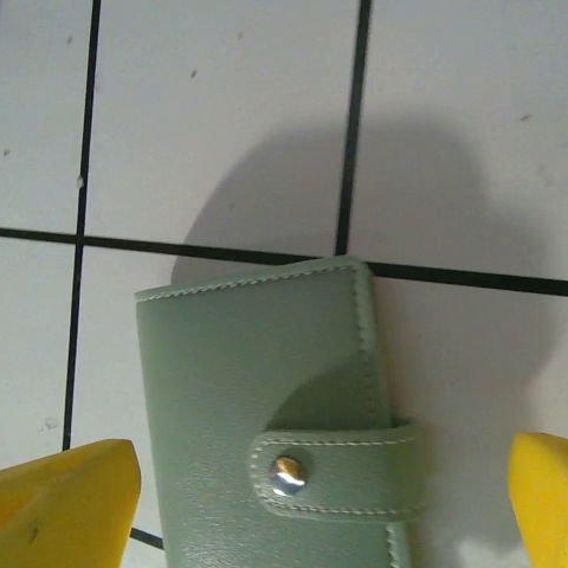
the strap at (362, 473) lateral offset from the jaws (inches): right: 0.4
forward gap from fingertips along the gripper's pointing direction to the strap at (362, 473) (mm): 12
